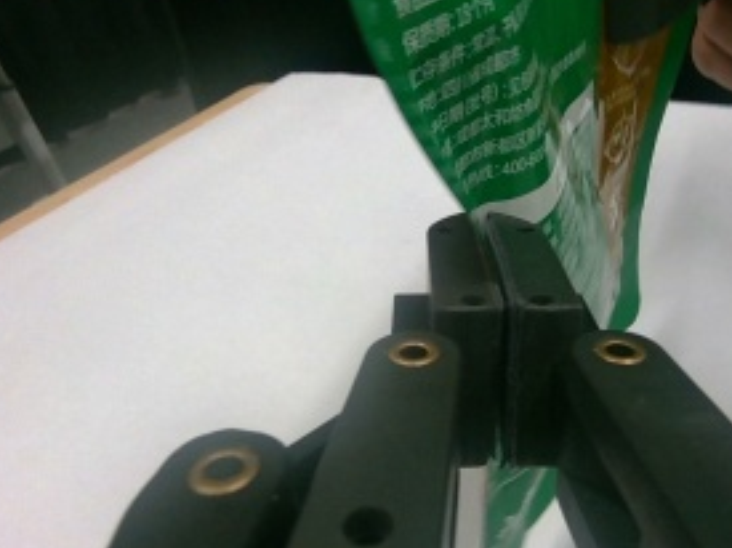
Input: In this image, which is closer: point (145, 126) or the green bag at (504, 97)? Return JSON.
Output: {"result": "green bag at (504, 97)"}
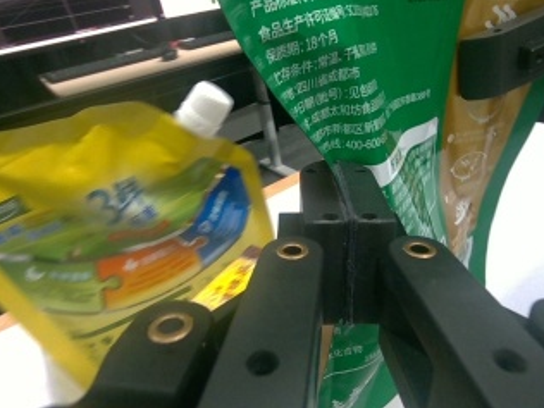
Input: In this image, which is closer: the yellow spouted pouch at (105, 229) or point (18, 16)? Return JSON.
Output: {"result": "yellow spouted pouch at (105, 229)"}
